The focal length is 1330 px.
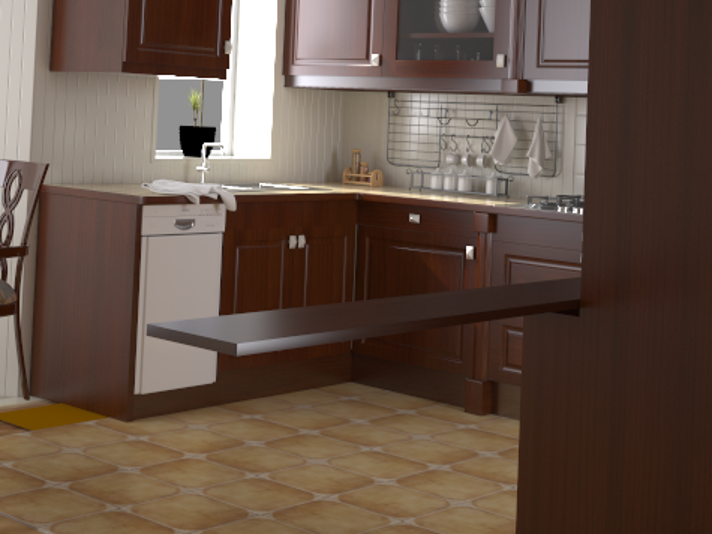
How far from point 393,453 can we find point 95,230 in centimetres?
134

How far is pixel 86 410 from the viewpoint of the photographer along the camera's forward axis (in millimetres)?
4982

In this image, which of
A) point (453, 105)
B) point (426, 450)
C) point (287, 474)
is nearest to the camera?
point (287, 474)

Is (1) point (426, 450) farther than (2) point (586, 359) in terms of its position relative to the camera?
Yes

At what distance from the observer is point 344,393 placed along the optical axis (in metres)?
5.58

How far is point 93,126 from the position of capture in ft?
17.3

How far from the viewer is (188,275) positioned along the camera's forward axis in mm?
4977

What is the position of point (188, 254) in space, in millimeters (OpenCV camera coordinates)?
(-625, -45, 4961)

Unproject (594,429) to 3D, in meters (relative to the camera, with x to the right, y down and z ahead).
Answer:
(0.45, 0.30, 2.66)

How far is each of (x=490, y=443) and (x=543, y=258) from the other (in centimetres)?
73

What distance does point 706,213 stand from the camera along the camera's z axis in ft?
8.15

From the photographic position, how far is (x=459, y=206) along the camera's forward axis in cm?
533

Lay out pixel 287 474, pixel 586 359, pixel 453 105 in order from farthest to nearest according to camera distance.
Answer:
1. pixel 453 105
2. pixel 287 474
3. pixel 586 359

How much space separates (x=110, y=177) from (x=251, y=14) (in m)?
1.23

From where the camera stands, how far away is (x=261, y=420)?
5012 millimetres

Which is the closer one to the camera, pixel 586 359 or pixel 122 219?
pixel 586 359

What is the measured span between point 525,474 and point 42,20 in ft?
10.0

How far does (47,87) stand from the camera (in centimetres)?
508

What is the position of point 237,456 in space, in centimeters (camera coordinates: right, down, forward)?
(-39, 62, 448)

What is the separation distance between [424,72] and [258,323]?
361cm

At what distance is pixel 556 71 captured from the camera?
17.1 ft

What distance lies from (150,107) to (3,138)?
699mm

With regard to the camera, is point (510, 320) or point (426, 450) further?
point (510, 320)
